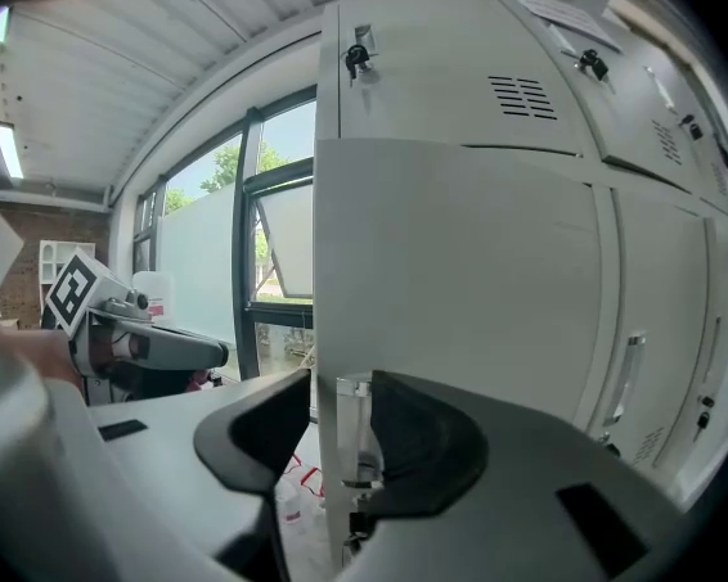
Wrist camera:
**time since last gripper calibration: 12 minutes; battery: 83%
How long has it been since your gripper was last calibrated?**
It has been 12 minutes since my gripper was last calibrated.

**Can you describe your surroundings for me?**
I'm facing a bank of light grey metal lockers, with keys hanging from some of their locks and my gripper's dark fingertips in front. To the left are dark-framed windows with green trees outside, and a device with a black-and-white square marker on it. Further back there is a brick wall and a white shelf under a pale ceiling with lights.

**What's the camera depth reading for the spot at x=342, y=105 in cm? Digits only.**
16.7

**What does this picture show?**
It shows a gripper in front of grey metal lockers beside a window, with a marker-tagged device off to the left.

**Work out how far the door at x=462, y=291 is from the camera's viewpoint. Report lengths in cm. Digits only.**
15.9

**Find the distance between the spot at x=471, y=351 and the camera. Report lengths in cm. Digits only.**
16.1

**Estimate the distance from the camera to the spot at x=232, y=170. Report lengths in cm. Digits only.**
116.2

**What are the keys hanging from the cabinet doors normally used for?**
Locking and unlocking the doors

